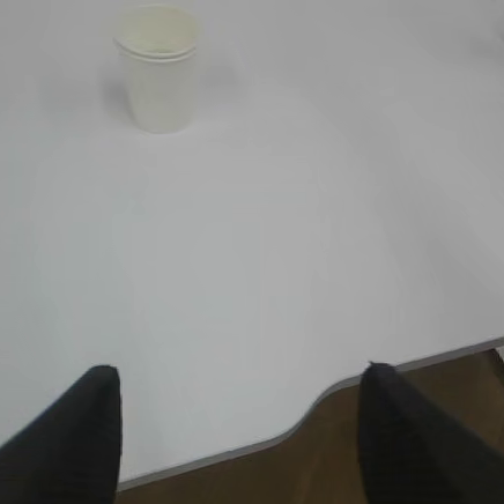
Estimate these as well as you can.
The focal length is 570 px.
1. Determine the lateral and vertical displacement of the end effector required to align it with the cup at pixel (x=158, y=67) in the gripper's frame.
It's 2.4 in to the left and 2.0 in up.
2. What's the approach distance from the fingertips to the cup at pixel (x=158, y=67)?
14.7 in ahead.
